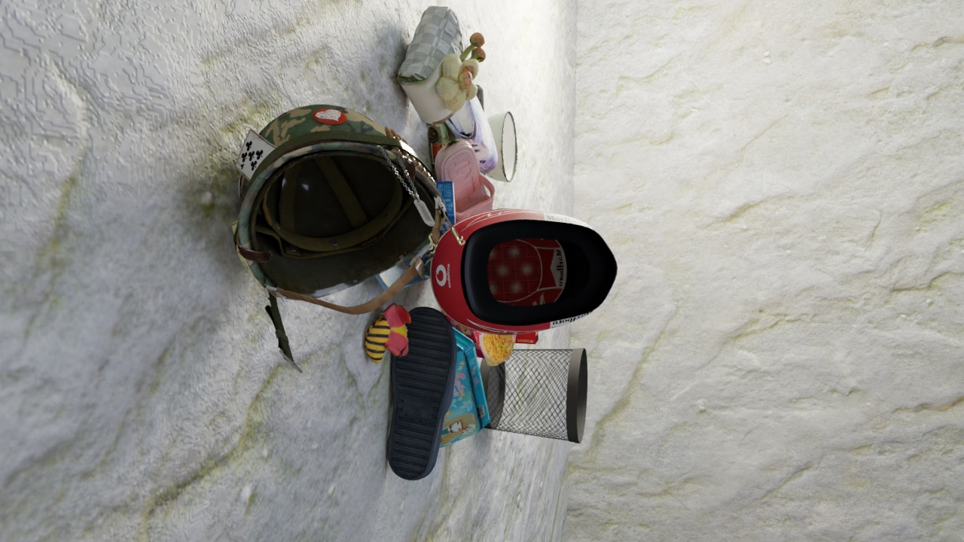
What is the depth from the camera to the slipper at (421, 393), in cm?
107.6
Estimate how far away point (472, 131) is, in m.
1.230
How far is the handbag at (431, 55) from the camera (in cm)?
108.0
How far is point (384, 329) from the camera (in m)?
0.973
